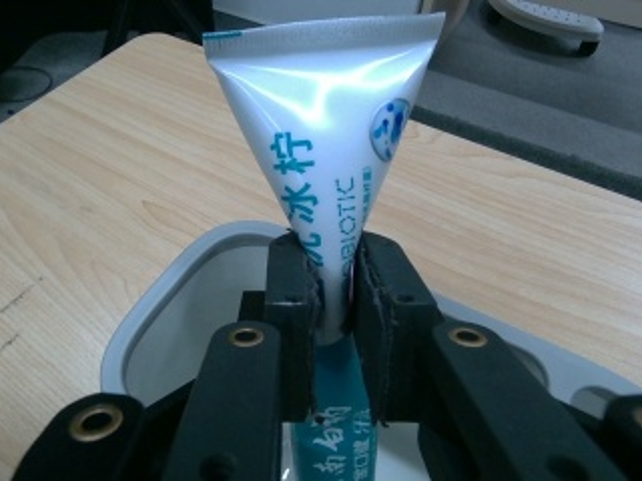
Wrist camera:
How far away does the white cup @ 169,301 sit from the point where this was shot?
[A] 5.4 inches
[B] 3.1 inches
[A] 5.4 inches
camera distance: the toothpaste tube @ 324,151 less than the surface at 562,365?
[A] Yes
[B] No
[A] Yes
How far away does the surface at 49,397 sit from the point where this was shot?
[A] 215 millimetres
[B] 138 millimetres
[A] 215 millimetres
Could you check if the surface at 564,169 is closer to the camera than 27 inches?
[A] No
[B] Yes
[A] No
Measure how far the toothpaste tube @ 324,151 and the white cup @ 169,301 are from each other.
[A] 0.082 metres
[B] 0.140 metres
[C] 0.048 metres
[A] 0.082 metres
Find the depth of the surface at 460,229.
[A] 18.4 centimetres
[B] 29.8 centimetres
[B] 29.8 centimetres
